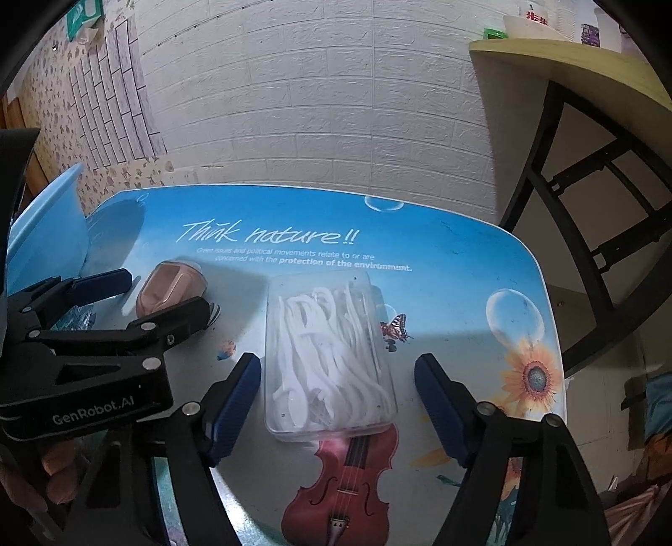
Which one is farther, camera-wise: the surface at (365,348) or the surface at (456,198)? The surface at (456,198)
Say the depth of the surface at (490,281). A rough figure will do. ~159 mm
Of the surface at (242,216) and the surface at (379,369), which sits deeper in the scene? The surface at (242,216)
From this vantage point, how far off is the surface at (497,402)? A rough figure will do. ~107 mm
depth from camera for the surface at (417,345)
A rough figure will do. ~132 mm
